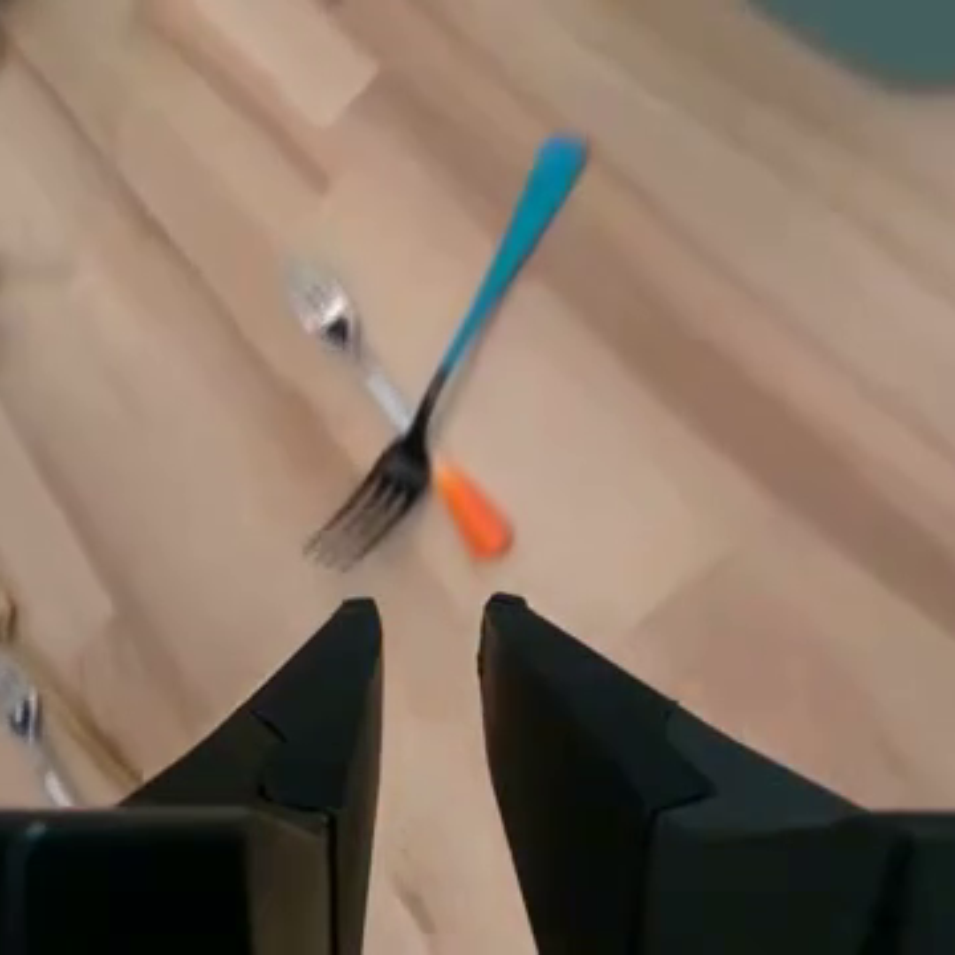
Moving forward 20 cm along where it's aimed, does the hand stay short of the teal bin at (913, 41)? yes
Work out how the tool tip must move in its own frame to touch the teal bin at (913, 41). Using the gripper's own axes, the move from the fingertips to the teal bin at (913, 41) is 18.5 cm to the right, 9.6 cm up and 23.9 cm forward.
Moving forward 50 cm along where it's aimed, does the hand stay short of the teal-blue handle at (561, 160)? no
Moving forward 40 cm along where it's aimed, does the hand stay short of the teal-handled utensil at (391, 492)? no
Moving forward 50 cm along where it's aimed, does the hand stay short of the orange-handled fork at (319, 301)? no
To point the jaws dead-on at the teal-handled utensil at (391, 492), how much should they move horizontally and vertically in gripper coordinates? Move 0.4 cm to the right and 7.5 cm down.
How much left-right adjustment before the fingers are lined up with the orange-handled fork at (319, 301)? It comes to 2.8 cm to the left.
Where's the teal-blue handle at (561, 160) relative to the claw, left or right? Pretty sure it's right.
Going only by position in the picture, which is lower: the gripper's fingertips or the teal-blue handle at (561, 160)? In the picture, the gripper's fingertips appear lower than the teal-blue handle at (561, 160).
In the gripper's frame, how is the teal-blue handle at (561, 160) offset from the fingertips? The hand-frame displacement from the fingertips to the teal-blue handle at (561, 160) is 7.4 cm to the right, 5.5 cm up and 28.4 cm forward.
